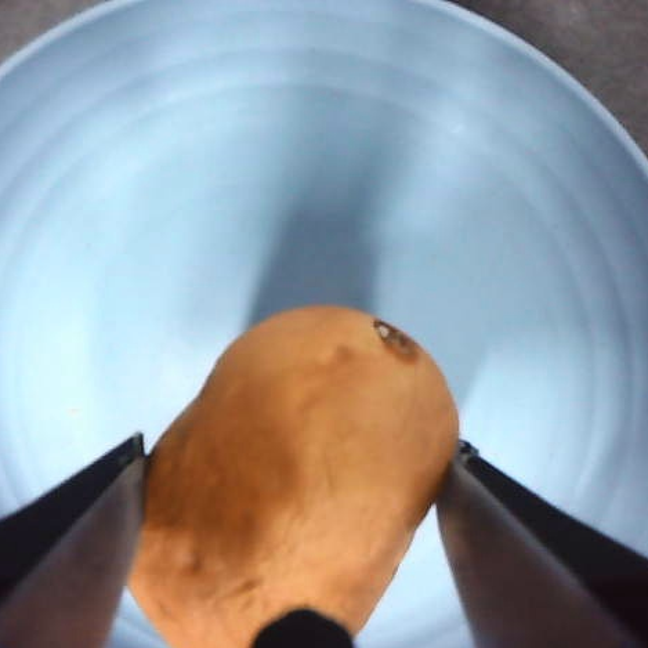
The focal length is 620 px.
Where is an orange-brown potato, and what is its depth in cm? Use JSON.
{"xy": [296, 477], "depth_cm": 10.0}
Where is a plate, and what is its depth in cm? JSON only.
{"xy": [173, 173], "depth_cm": 15.7}
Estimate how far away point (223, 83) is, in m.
0.15
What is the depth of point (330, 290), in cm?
16.4
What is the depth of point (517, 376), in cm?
16.5
